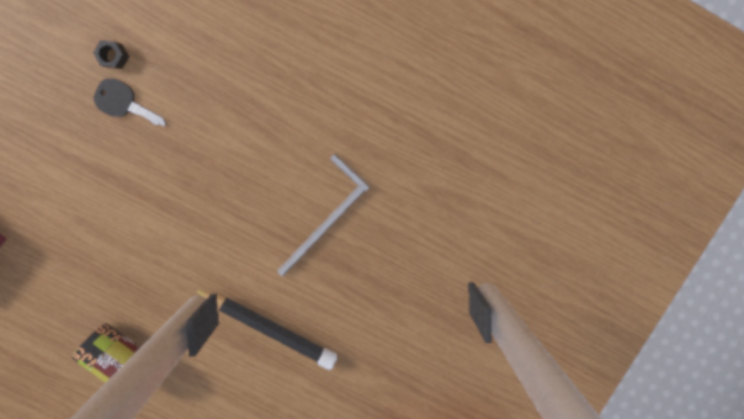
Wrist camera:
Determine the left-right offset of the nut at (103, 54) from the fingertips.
left: 0.160 meters

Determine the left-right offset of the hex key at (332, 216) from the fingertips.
left: 0.014 meters

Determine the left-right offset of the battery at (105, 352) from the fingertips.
left: 0.159 meters

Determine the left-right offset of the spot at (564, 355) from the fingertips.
right: 0.148 meters

